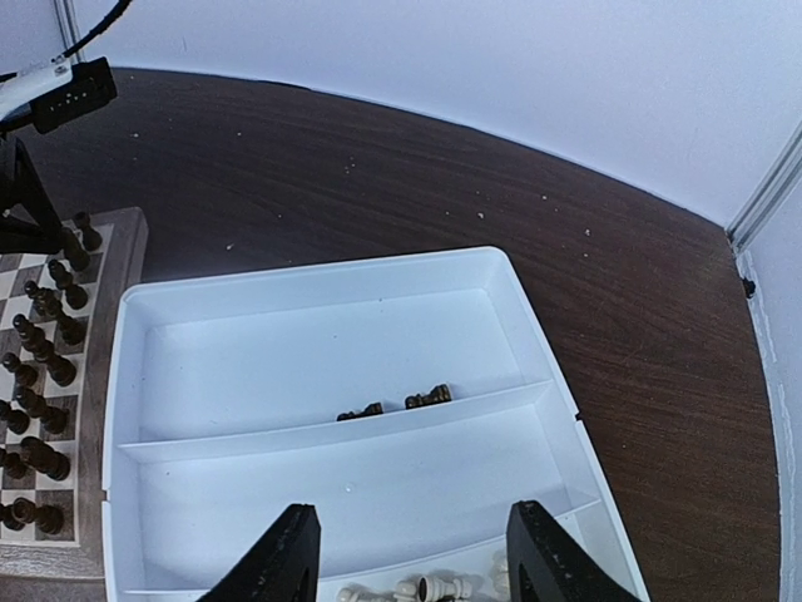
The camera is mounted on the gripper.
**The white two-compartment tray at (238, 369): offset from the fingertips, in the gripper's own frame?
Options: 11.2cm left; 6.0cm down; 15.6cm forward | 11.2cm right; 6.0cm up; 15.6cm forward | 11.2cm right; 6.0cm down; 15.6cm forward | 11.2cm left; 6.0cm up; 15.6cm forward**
11.2cm left; 6.0cm down; 15.6cm forward

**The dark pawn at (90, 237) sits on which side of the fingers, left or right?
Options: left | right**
left

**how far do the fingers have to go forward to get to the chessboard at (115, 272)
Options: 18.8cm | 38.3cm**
18.8cm

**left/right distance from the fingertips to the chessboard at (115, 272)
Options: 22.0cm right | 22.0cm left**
22.0cm left

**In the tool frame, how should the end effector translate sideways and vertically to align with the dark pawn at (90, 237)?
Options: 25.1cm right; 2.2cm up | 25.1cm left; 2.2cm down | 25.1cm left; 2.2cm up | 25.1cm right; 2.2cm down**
25.1cm left; 2.2cm up

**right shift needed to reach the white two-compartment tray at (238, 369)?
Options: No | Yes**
No

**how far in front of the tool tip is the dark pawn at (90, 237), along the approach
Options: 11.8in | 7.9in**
7.9in

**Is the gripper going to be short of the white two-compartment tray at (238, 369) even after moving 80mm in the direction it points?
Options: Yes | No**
Yes

